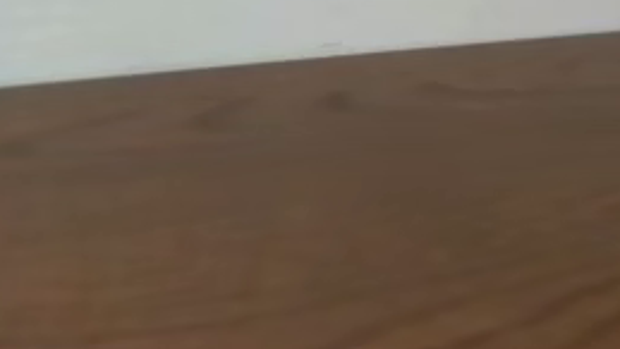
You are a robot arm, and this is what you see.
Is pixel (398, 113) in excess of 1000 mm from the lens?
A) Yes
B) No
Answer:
B
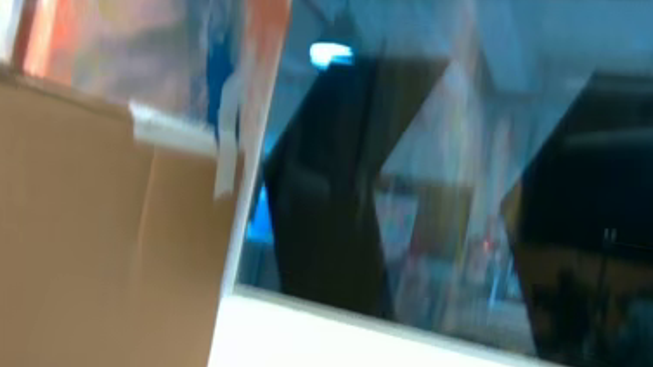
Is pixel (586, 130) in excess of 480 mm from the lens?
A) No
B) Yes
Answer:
B
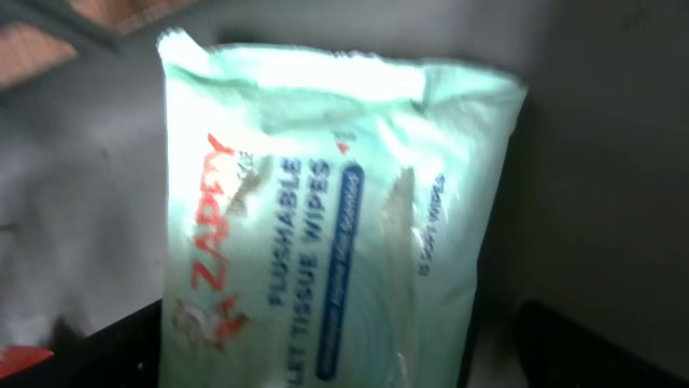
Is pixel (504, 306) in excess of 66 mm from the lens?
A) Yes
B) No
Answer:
A
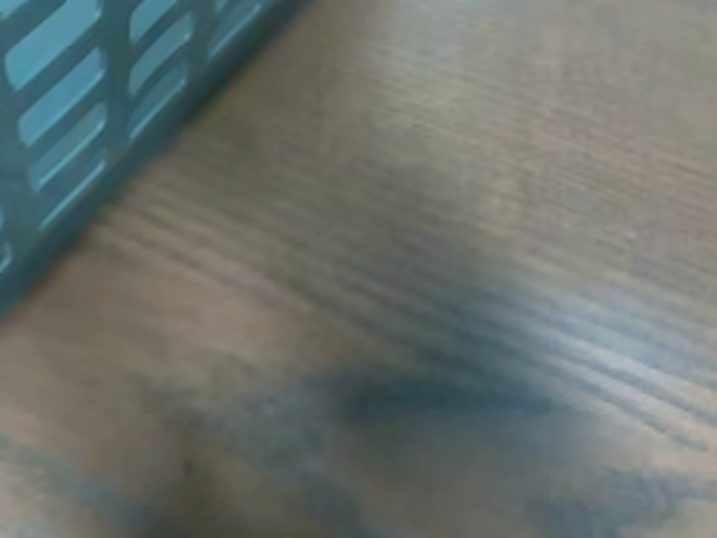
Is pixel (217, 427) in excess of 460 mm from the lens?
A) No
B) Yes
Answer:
A
